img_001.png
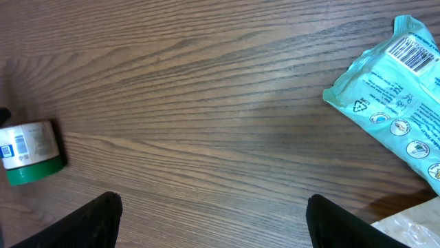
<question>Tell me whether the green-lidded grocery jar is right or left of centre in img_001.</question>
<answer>left</answer>
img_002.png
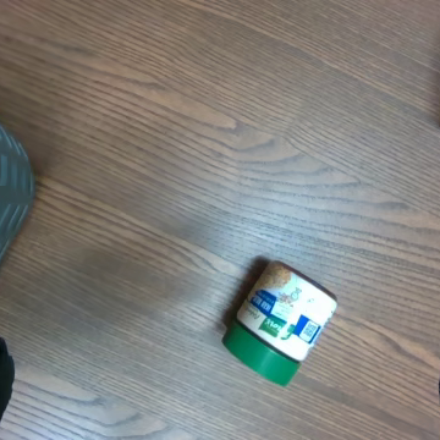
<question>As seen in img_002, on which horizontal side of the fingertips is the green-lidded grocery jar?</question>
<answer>right</answer>
